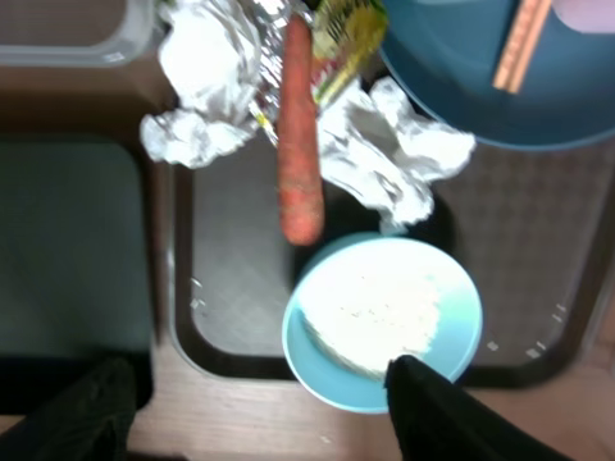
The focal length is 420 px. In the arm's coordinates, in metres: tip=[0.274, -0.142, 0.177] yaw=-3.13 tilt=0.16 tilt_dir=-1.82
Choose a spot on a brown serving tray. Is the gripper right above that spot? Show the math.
Brown serving tray: at (528, 222)
Going straight down, the gripper lands at: (244, 198)
Offset right in the image ≈ 0.191 m
Offset up in the image ≈ -0.015 m
Image right, in the arm's axes = (cos(yaw), sin(yaw)) = (cos(-3.13), sin(-3.13)) = (-1.000, -0.012)
Image up, in the arm's axes = (-sin(yaw), cos(yaw)) = (0.012, -1.000)
Move = offset right · image right + offset up · image up = 0.191 · (-1.000, -0.012) + (-0.015) · (0.012, -1.000) = (-0.191, 0.013) m
Goal = tip + move = (0.274, -0.142) + (-0.191, 0.013) = (0.083, -0.129) m
Length of the move = √((-0.191)² + 0.013²) = 0.191 m
Lined up (within 0.02 m)? 0.191 ≥ 0.02, so no
